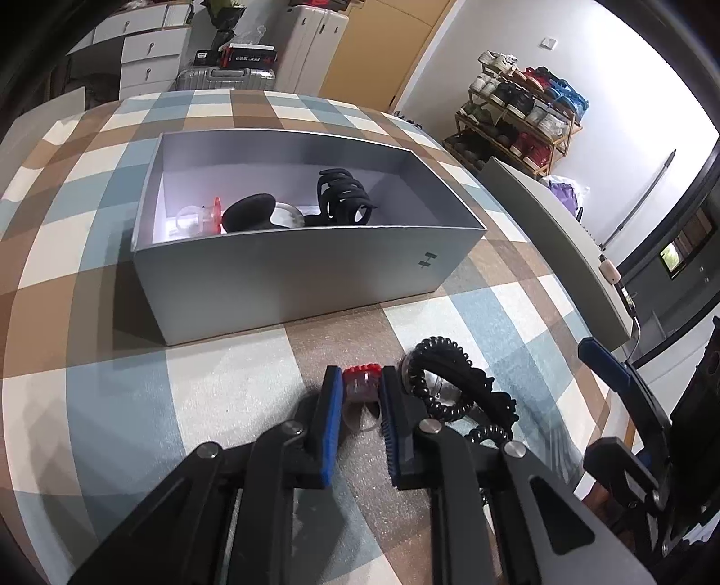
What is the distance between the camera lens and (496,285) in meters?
0.25

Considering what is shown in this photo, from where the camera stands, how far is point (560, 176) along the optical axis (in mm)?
1082

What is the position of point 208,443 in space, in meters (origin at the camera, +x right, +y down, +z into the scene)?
(-0.045, 0.040, 0.065)

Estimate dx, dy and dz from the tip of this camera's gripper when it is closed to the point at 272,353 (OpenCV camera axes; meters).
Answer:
(-0.043, -0.012, 0.000)

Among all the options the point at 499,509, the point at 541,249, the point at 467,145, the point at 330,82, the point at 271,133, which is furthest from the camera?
the point at 330,82

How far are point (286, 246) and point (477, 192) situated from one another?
40.6cm

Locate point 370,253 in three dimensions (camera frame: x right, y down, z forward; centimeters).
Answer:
(0.4, -2.4, 12.3)

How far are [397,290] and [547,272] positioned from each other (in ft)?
1.00

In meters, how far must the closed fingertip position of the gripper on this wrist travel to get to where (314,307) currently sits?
0.04

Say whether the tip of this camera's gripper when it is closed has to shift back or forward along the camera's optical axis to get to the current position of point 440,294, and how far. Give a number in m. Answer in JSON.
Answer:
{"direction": "forward", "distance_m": 0.074}

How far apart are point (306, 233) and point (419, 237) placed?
0.06 metres

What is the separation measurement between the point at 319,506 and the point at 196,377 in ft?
0.26

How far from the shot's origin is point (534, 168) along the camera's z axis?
1.06 metres

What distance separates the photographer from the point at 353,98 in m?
1.79

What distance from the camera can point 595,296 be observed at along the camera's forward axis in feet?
1.05

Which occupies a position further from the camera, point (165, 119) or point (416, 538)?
point (165, 119)

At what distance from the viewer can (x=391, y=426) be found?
81 mm

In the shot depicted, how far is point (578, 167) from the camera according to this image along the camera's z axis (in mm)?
998

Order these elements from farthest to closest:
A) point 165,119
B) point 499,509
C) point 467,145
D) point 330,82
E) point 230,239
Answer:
1. point 330,82
2. point 467,145
3. point 165,119
4. point 230,239
5. point 499,509

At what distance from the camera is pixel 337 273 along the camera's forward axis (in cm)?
12.5

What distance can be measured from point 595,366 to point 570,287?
0.29 meters

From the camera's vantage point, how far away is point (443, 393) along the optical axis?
151mm

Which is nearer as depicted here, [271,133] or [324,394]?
[324,394]

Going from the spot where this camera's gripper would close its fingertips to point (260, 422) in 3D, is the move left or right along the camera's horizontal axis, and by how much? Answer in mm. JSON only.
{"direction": "left", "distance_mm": 44}

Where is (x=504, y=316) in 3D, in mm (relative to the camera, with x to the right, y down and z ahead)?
(128, 8, 224)

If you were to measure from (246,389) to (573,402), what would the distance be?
28.2 centimetres

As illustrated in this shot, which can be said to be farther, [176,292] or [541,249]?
[541,249]
